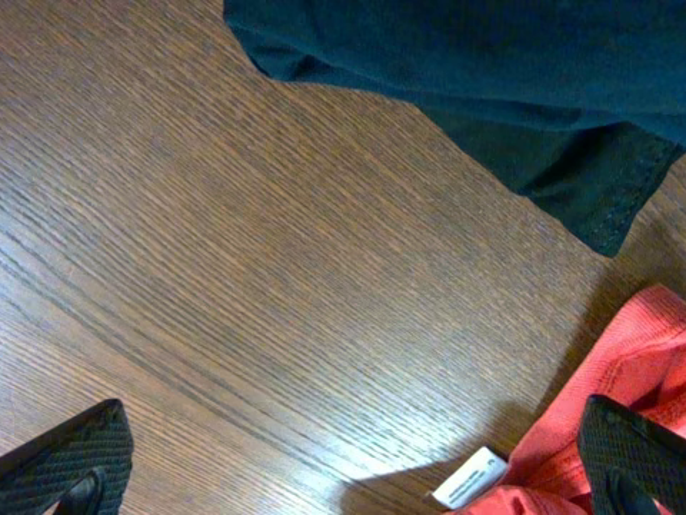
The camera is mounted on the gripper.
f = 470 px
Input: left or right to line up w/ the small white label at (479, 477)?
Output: Should be right.
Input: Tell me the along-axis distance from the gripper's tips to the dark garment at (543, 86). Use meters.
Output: Close to 0.039 meters.
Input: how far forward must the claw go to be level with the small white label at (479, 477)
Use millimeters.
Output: 72 millimeters or so.
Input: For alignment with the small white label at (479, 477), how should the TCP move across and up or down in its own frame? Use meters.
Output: Go 0.054 meters to the right and 0.107 meters down.
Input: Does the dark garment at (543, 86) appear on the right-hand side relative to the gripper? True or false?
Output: true
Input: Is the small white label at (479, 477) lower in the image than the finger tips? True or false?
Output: True.
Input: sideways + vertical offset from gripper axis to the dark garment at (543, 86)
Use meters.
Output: The alignment correction needed for the dark garment at (543, 86) in the end effector's frame is 0.042 meters to the right and 0.061 meters up.
